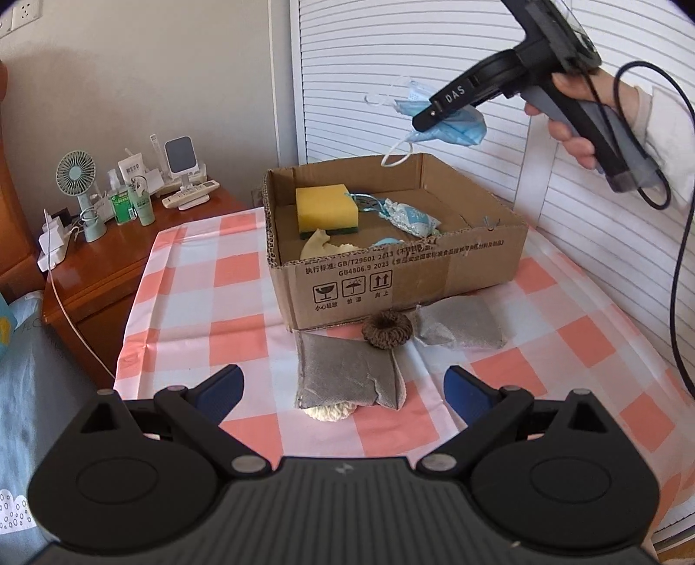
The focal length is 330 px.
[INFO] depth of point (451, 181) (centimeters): 41.1
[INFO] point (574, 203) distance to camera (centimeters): 38.8
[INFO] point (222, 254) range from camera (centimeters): 39.1
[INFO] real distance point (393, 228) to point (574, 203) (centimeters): 29.5
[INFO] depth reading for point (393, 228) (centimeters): 38.3
